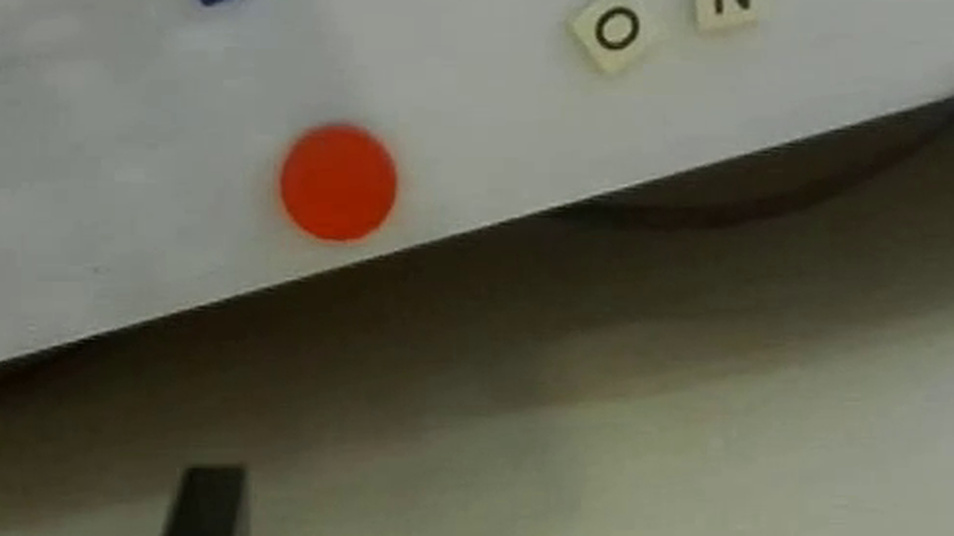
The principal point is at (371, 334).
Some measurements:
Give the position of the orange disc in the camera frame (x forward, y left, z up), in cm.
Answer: (38.8, 0.9, 4.6)
